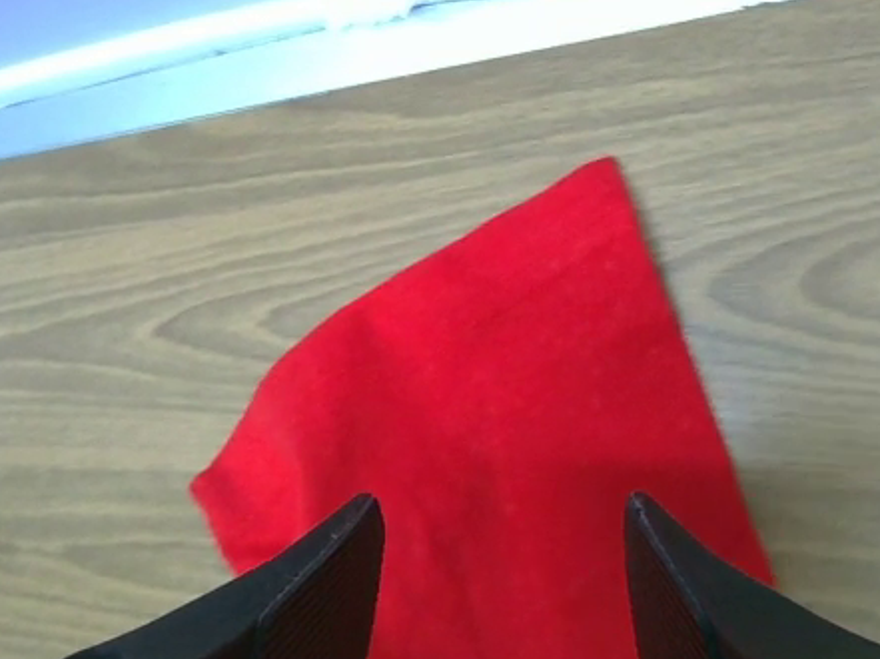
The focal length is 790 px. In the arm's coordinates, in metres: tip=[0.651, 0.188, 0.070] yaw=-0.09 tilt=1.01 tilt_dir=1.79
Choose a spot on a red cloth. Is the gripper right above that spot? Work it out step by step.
Red cloth: at (509, 390)
Spot straight below the gripper: (581, 497)
Gap right in the image: about -0.018 m
Gap up in the image: about 0.026 m
Image right, in the arm's axes = (cos(yaw), sin(yaw)) = (cos(-0.09), sin(-0.09)) = (0.996, -0.090)
Image up, in the arm's axes = (-sin(yaw), cos(yaw)) = (0.090, 0.996)
Move = gap right * image right + gap up * image up = -0.018 * (0.996, -0.090) + 0.026 * (0.090, 0.996) = (-0.016, 0.028) m
Goal = tip + move = (0.651, 0.188) + (-0.016, 0.028) = (0.635, 0.216) m
Length of the move = sqrt((-0.016)^2 + 0.028^2) = 0.032 m
Lined up (within 0.02 m)? 0.032 >= 0.02, so no
